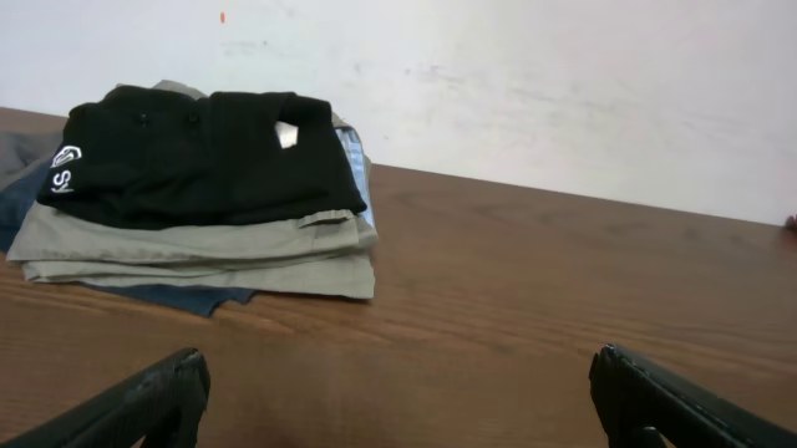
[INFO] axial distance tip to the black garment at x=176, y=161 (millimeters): 238
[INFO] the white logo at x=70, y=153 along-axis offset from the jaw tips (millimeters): 214
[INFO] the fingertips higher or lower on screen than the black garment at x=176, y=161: lower
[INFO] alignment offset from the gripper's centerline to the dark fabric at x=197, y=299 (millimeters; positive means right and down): -160, 120
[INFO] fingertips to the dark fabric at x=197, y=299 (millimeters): 274
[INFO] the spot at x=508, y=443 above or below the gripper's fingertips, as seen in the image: below
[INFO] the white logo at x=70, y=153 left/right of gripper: left
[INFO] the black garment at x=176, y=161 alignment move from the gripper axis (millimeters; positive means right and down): -179, 23
